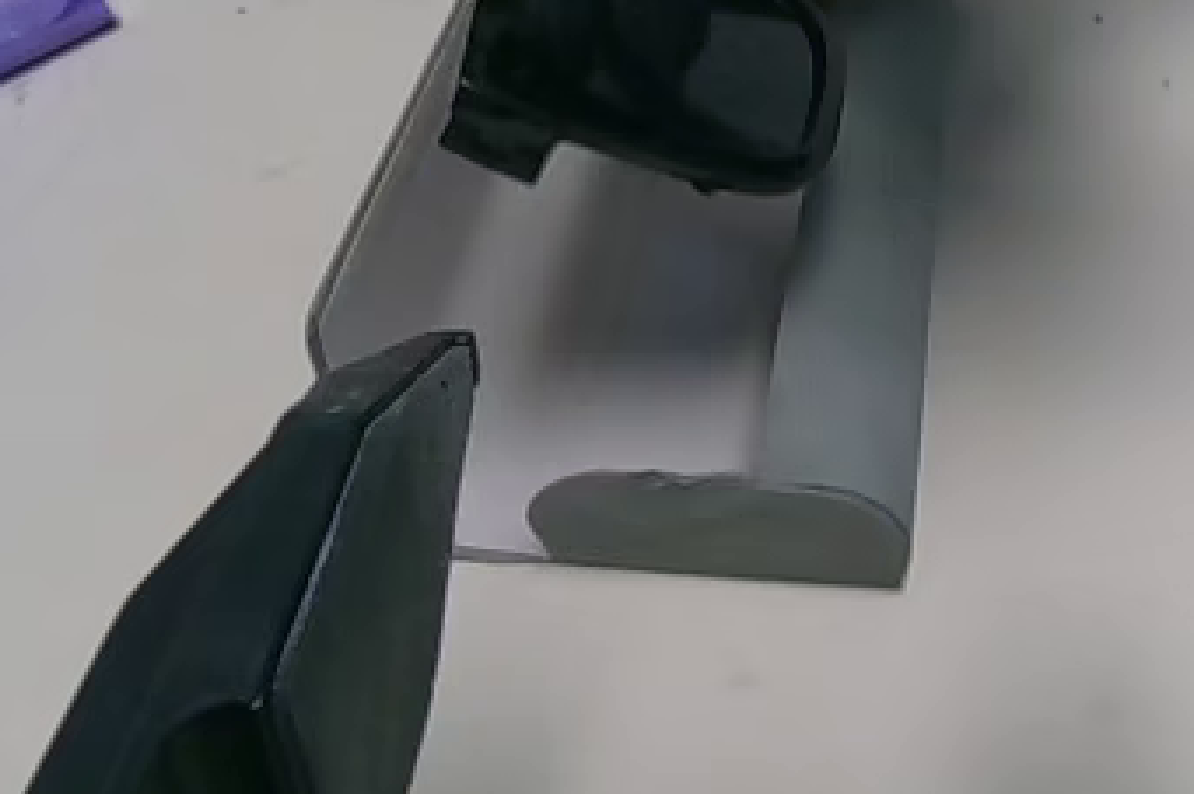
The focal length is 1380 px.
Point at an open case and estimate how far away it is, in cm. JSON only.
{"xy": [702, 260], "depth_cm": 25.1}
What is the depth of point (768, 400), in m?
0.20
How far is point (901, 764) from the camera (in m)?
0.19
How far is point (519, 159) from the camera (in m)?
0.19
